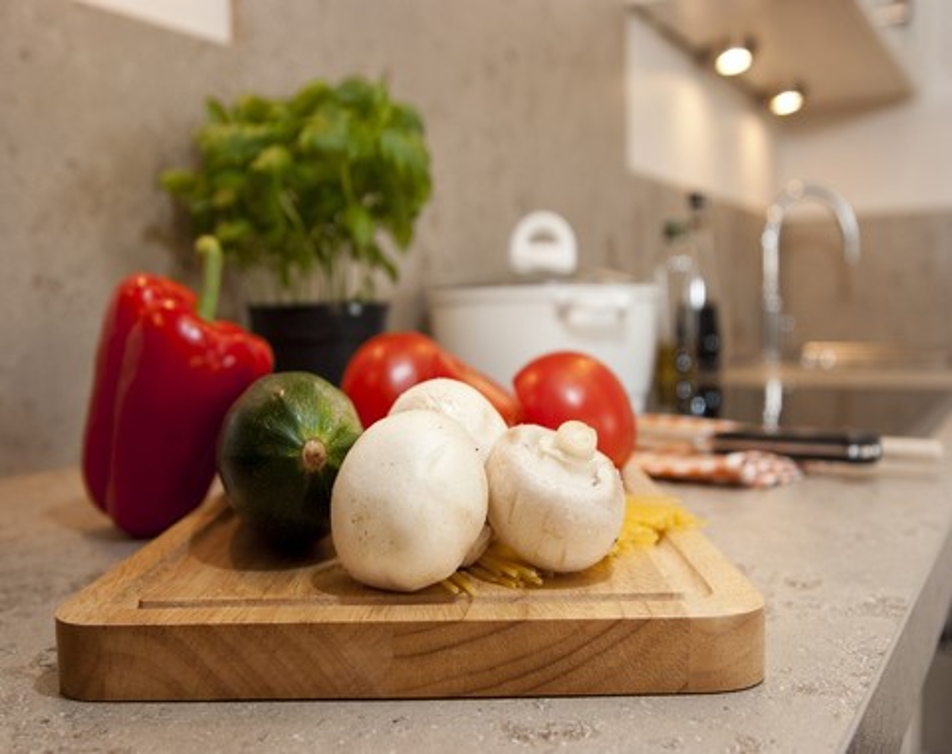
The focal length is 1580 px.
How far is the white mushroom at (409, 501) from me, looking through this camera?
[A] 52.8 centimetres
[B] 24.1 centimetres
Answer:
[A] 52.8 centimetres
What's the range from the camera to the red bell pepper?
[A] 120.2 centimetres
[B] 70.4 centimetres
Answer:
[B] 70.4 centimetres
The point at (121, 96) vs the green zucchini: is the first one farther from the camera?
[A] No
[B] Yes
Answer:
[B] Yes
